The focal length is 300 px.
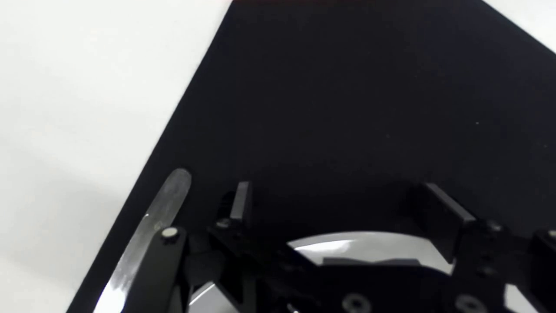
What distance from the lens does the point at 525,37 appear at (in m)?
0.143

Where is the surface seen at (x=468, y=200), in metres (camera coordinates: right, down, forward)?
(0.105, 0.024, 0.160)

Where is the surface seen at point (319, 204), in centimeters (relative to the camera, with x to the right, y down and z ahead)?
(2.5, 2.6, 16.0)

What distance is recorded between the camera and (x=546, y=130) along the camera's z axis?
0.153 metres

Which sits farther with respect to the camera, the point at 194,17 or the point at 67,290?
the point at 67,290

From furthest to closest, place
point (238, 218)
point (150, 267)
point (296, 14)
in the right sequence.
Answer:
point (296, 14) → point (238, 218) → point (150, 267)

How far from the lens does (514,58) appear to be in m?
0.145

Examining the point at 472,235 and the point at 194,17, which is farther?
the point at 194,17

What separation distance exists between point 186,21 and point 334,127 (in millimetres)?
88

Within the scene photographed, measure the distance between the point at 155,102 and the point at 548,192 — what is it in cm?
21.2

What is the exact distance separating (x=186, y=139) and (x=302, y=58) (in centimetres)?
7.1

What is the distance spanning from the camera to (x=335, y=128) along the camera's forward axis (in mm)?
152

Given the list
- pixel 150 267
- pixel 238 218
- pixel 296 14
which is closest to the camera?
pixel 150 267

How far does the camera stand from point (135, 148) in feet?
0.508

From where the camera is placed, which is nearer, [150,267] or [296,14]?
[150,267]

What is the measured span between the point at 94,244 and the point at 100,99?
0.080 m

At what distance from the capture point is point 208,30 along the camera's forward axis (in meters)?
0.143

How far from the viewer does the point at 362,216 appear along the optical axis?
16.2 cm

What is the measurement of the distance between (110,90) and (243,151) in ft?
0.240

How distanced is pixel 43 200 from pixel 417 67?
207mm

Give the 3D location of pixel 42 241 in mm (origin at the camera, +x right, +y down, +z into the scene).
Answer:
(-129, 48, 166)

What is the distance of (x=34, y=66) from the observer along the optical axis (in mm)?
147

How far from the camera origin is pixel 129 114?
151mm
